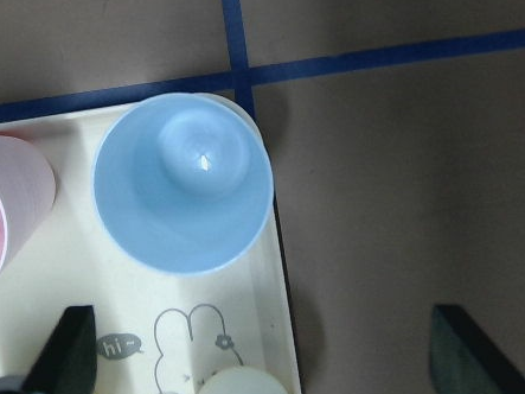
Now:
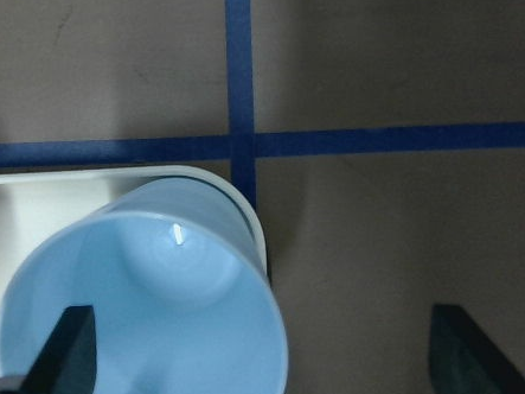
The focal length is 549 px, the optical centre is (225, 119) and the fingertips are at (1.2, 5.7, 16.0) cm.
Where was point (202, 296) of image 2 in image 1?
[224, 187]
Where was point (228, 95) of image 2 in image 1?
[227, 42]
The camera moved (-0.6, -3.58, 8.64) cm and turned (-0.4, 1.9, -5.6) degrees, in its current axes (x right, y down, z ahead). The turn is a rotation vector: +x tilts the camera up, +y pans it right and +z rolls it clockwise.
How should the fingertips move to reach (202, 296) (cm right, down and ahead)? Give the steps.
Same point in image 1: (224, 187)
Lens distortion: small
Without the rotation = (224, 187) rotated by (0.4, -1.9, 5.6) degrees = (199, 182)
Disparity in y = 182 - 296 = -114 px
Pixels from centre = 182 - 119 = 63 px
Depth = (focal length * move down - pixels from centre * move ahead) / disparity = (549 * (-3.58) - 63 * 8.64) / (-114) = (-1965.42 - 544.32) / (-114) = -2509.74 / (-114) = 22.0 cm
Right of the camera = (x - centre x) * depth / focal length = (202 - 225) * 22.0 / 549 = -0.9 cm
Down from the camera = (y - centre y) * depth / focal length = (296 - 119) * 22.0 / 549 = 7.1 cm
From the fingertips = (right, down, depth) - fingertips = (-0.9, 7.1, 22.0) - (1.2, 5.7, 16.0) = (-2.1, 1.4, 6.0) cm
Would the fingertips close on that exact spot? no
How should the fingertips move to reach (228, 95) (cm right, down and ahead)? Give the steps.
Same point in image 1: (227, 42)
Lens distortion: small
Without the rotation = (227, 42) rotated by (0.4, -1.9, 5.6) degrees = (217, 38)
Disparity in y = 38 - 95 = -57 px
Pixels from centre = 38 - 119 = -81 px
Depth = (focal length * move down - pixels from centre * move ahead) / disparity = (549 * (-3.58) - (-81) * 8.64) / (-57) = (-1965.42 - (-699.84)) / (-57) = -1265.58 / (-57) = 22.2 cm
Right of the camera = (x - centre x) * depth / focal length = (228 - 225) * 22.2 / 549 = 0.1 cm
Down from the camera = (y - centre y) * depth / focal length = (95 - 119) * 22.2 / 549 = -1.0 cm
From the fingertips = (right, down, depth) - fingertips = (0.1, -1.0, 22.2) - (1.2, 5.7, 16.0) = (-1.1, -6.7, 6.2) cm
Would the fingertips close on that exact spot? no
